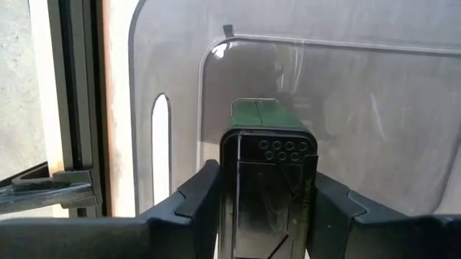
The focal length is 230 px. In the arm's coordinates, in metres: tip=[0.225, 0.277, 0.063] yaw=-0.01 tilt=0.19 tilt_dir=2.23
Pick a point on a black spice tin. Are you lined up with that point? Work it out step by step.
Black spice tin: pixel (271, 195)
Spot straight below the gripper: (254, 172)
Gap right in the image ≈ 0.007 m
Gap up in the image ≈ 0.004 m
Image right, in the arm's axes = (cos(yaw), sin(yaw)) = (cos(-0.01), sin(-0.01)) = (1.000, -0.010)
Image up, in the arm's axes = (-sin(yaw), cos(yaw)) = (0.010, 1.000)
Move = gap right * image right + gap up * image up = 0.007 * (1.000, -0.010) + 0.004 * (0.010, 1.000) = (0.007, 0.004) m
Goal = tip + move = (0.225, 0.277) + (0.007, 0.004) = (0.232, 0.281) m
Length of the move = sqrt(0.007^2 + 0.004^2) = 0.008 m
Lined up (within 0.02 m)? 0.008 < 0.02, so yes
